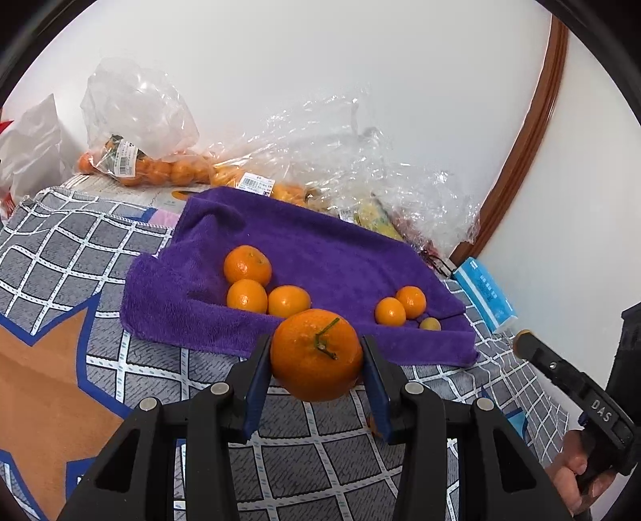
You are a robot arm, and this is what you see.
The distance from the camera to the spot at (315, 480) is 10 cm.
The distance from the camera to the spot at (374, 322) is 25 cm.
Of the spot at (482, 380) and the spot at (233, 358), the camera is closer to the spot at (233, 358).
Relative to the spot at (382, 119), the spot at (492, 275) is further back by 18 cm.
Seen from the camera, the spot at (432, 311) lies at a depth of 31 cm.
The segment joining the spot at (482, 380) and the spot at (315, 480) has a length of 25 cm.
